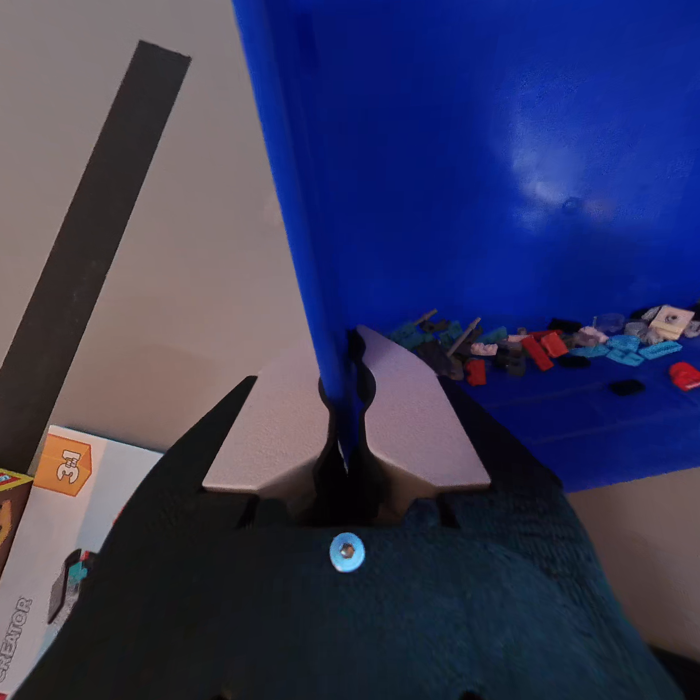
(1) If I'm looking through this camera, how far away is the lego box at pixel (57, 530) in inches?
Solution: 7.9 inches.
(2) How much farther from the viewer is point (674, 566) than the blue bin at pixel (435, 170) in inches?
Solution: 2.3 inches.
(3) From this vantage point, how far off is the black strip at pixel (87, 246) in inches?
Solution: 8.9 inches.
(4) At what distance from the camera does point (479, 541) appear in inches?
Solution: 2.0 inches.
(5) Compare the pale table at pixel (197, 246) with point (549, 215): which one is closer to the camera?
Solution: Point (549, 215).
